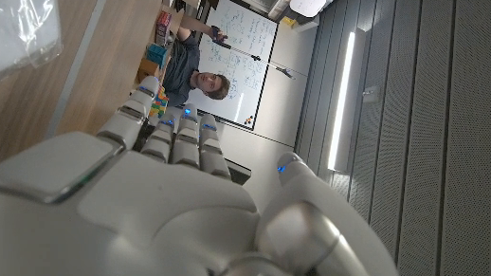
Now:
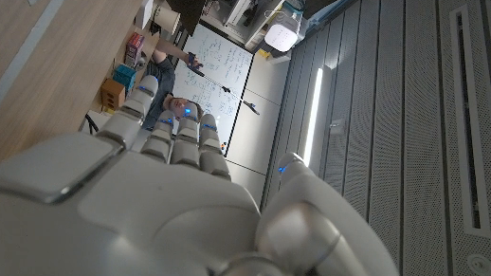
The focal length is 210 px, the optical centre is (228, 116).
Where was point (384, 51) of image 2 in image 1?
[429, 5]
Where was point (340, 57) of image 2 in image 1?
[376, 17]
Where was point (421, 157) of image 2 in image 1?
[469, 122]
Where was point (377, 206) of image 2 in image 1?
[415, 174]
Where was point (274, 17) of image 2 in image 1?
out of view
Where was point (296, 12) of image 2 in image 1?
out of view
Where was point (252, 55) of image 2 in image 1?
[276, 24]
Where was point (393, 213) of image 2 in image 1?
[433, 181]
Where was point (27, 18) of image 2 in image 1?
[88, 4]
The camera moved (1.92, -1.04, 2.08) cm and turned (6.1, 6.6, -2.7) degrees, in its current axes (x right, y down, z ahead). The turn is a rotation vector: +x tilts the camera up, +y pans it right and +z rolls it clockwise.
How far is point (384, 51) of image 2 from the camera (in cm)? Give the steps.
Match in image 1: (429, 5)
Lens distortion: small, but non-square pixels can throw off triangulation
Estimated depth ≈ 168.8 cm
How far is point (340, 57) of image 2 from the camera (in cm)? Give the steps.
Match in image 1: (376, 17)
Lens distortion: small, but non-square pixels can throw off triangulation
Estimated depth ≈ 213.7 cm
